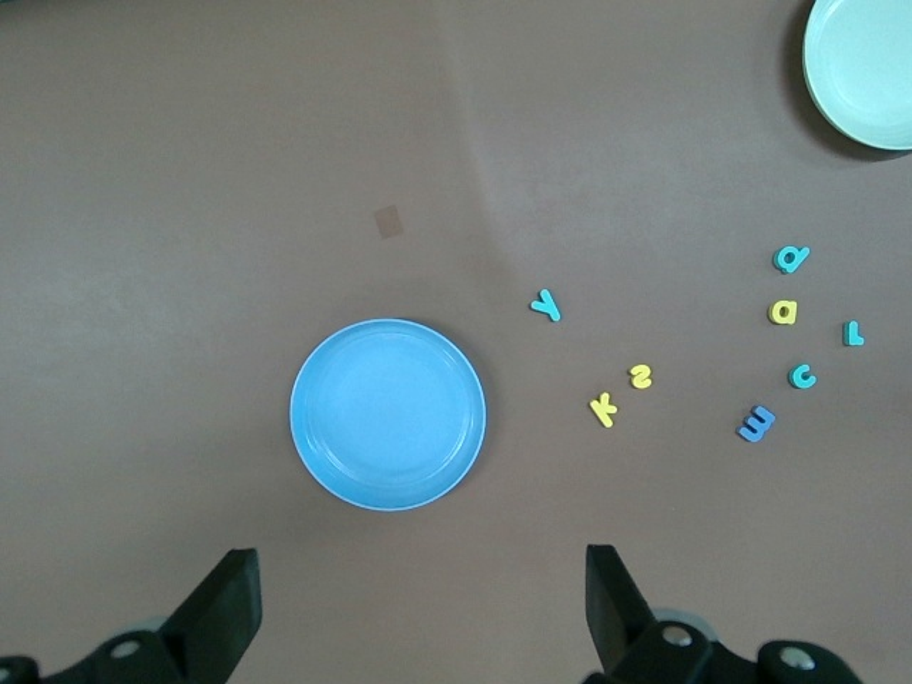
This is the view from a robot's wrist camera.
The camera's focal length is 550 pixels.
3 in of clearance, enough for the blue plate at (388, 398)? no
